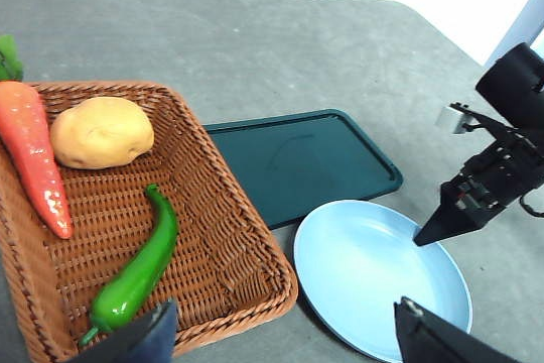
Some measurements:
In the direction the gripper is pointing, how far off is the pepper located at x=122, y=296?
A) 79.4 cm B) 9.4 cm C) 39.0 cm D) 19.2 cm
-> D)
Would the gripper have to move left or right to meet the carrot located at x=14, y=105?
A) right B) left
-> B)
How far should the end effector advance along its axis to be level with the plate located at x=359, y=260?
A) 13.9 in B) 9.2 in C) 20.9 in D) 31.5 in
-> A)
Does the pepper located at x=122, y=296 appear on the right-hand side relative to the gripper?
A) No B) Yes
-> A)
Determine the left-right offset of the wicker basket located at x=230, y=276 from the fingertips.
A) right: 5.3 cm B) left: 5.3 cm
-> B)
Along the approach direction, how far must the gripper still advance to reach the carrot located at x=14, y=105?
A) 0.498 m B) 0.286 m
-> B)
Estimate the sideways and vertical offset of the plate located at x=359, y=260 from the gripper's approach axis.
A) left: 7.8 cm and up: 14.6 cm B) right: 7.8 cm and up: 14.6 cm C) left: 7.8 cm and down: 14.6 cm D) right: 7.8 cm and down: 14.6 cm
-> D)
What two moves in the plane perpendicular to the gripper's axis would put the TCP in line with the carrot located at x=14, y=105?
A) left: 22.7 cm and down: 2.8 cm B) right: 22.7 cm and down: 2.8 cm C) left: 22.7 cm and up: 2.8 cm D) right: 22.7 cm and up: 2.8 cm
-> C)
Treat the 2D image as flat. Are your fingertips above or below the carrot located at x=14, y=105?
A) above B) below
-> B)
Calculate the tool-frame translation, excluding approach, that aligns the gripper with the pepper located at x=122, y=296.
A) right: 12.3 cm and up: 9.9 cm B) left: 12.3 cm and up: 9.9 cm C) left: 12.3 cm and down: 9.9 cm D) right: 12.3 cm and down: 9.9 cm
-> C)
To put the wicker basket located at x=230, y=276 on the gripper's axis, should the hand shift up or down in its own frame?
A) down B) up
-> A)
